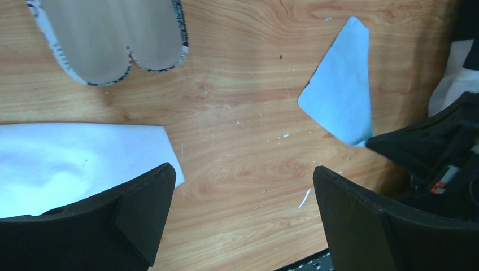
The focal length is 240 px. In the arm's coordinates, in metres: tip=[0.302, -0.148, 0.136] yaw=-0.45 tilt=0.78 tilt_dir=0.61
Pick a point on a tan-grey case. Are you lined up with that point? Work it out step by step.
Tan-grey case: pixel (113, 39)
Spot straight below the gripper: (193, 132)
Error right in the picture: about -0.069 m
Error up in the picture: about 0.087 m
Picture right, in the arm's axes = (cos(yaw), sin(yaw)) = (cos(-0.45), sin(-0.45)) = (0.900, -0.435)
Picture up, in the arm's axes = (-sin(yaw), cos(yaw)) = (0.435, 0.900)
Move = error right * picture right + error up * picture up = -0.069 * (0.900, -0.435) + 0.087 * (0.435, 0.900) = (-0.024, 0.108) m
Target = tip + move = (0.302, -0.148) + (-0.024, 0.108) = (0.278, -0.040) m
Distance to move = sqrt((-0.024)^2 + 0.108^2) = 0.111 m
Lined up (within 0.02 m)? 0.111 >= 0.02, so no
